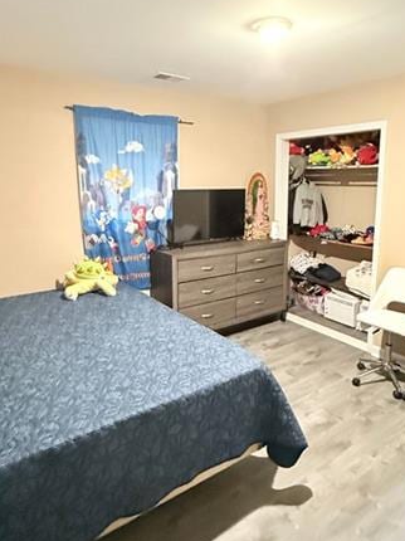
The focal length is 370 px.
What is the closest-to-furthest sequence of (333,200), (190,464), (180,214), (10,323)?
1. (190,464)
2. (10,323)
3. (180,214)
4. (333,200)

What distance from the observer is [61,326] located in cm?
240

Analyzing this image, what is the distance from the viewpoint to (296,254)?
4.64 meters

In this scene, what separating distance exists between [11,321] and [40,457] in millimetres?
1409

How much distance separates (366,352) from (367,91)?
2.30 meters

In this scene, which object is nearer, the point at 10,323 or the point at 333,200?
the point at 10,323

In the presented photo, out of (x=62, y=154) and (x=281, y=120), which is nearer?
(x=62, y=154)

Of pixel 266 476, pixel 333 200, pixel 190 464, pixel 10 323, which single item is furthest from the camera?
pixel 333 200

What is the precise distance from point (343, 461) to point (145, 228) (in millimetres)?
2430

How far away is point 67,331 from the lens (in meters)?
2.32

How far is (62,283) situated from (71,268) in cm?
14

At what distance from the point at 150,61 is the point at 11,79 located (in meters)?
1.08

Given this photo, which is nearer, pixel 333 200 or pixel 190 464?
pixel 190 464

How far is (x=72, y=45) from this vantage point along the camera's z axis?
7.43 ft

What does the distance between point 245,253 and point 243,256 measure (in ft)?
0.12

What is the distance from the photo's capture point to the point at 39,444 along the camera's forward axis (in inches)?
52.5

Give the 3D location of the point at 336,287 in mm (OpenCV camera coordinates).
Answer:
(1521, 166, 4133)

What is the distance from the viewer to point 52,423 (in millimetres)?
1445

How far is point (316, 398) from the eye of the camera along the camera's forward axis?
106 inches

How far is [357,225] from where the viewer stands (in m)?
4.05

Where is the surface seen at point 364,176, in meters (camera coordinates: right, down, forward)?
(1.75, -1.03, 3.85)

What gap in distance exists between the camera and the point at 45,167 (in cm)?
298

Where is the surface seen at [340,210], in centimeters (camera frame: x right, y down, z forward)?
(162, -72, 422)
